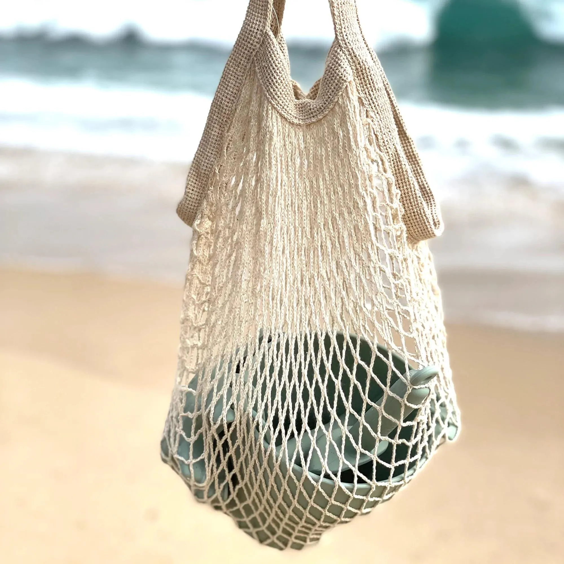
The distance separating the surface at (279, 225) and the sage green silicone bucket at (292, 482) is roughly 16.2 cm.
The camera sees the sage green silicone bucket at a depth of 64.7 cm.
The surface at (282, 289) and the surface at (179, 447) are 13.8 cm apart.
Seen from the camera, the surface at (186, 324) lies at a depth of 70.8 cm.
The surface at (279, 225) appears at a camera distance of 64.6 cm.
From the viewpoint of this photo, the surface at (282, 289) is 65.3 cm away.
